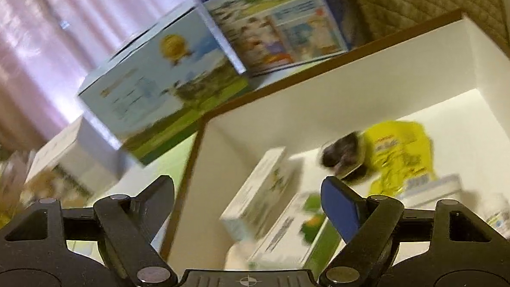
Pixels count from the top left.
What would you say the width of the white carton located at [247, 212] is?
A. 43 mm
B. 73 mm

A. 43 mm

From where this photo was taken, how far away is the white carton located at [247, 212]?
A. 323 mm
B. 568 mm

A. 323 mm

